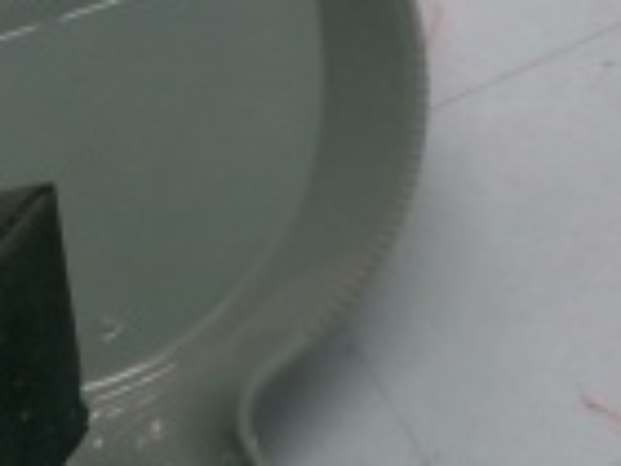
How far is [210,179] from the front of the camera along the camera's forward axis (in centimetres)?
21.8

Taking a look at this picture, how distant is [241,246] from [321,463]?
2.00 inches

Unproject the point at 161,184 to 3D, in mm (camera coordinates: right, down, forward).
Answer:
(-32, -10, 216)

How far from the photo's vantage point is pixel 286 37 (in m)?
0.235

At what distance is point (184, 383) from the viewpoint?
0.188m

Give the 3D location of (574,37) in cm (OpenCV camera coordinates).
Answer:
(6.6, -4.8, 24.3)

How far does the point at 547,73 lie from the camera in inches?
9.35

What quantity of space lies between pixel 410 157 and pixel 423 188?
0.018 metres

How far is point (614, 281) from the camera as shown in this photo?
0.214 meters

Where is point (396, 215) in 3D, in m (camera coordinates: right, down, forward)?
(0.018, -0.003, 0.198)

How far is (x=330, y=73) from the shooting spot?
231 mm

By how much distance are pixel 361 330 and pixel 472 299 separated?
2.6 cm

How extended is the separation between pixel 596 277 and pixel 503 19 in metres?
0.071

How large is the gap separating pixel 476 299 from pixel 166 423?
0.244 ft

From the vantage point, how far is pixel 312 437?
0.194m

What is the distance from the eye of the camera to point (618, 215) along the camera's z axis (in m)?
0.222

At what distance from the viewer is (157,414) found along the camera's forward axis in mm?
180

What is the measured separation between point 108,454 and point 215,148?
0.078 m
